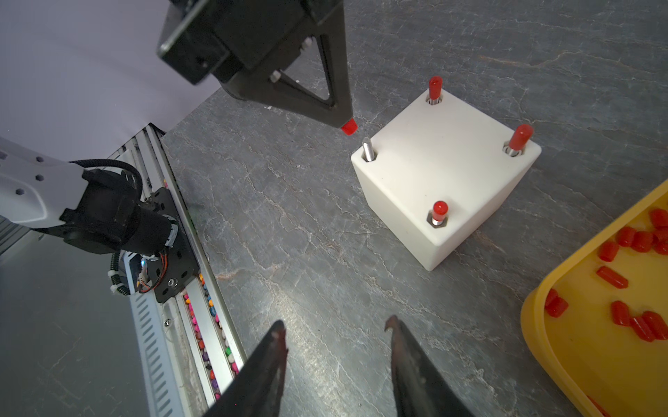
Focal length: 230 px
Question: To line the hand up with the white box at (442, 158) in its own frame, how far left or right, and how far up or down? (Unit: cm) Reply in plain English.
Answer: To line the gripper up with the white box at (442, 158) in its own frame, it should move 8.6 centimetres right and 3.2 centimetres up.

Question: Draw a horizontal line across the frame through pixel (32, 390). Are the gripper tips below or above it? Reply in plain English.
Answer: In the frame, the gripper tips are above pixel (32, 390).

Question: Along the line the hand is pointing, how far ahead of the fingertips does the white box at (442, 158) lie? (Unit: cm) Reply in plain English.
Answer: Depth-wise, along the approach, the white box at (442, 158) lies in front of the fingers by 12.7 centimetres.

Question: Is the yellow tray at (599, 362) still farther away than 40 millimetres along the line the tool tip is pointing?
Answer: Yep.

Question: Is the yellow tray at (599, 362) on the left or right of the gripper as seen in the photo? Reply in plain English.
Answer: Measured against the claw, the yellow tray at (599, 362) lies right.

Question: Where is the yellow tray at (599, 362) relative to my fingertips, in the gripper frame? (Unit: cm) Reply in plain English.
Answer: In the gripper's frame, the offset from the fingertips to the yellow tray at (599, 362) is 22.2 centimetres right, 11.4 centimetres down and 6.0 centimetres forward.

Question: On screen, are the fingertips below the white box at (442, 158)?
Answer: Yep.

